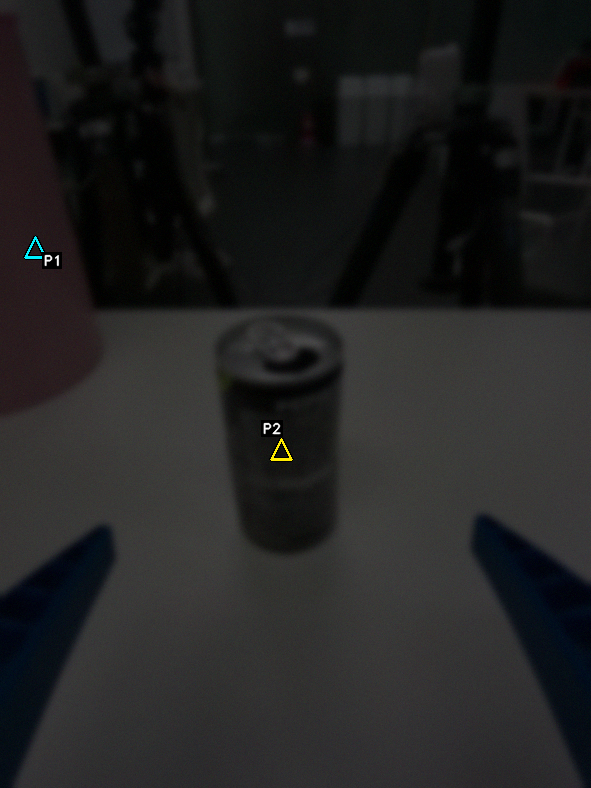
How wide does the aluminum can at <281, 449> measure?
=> About 4.9 centimeters, judging by the image.
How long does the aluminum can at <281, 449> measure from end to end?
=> I'd put the aluminum can at <281, 449> at 11.4 centimeters.
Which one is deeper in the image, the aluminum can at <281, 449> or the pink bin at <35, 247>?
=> The pink bin, by depth.
